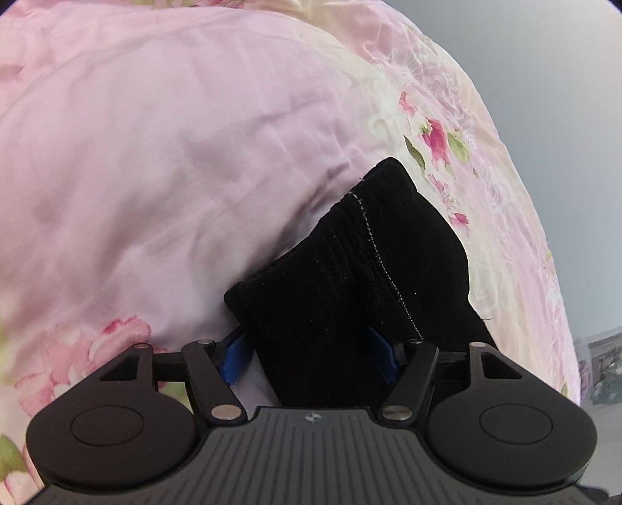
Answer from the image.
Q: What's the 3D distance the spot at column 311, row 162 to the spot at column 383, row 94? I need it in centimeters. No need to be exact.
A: about 17 cm
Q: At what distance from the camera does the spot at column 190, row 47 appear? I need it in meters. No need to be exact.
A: about 0.13 m
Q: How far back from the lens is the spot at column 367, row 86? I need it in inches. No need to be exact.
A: about 10 in
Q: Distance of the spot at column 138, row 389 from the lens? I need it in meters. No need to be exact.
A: about 0.06 m
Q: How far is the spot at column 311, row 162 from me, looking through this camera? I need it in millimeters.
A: about 171 mm
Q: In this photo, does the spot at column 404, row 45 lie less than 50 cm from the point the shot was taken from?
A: yep
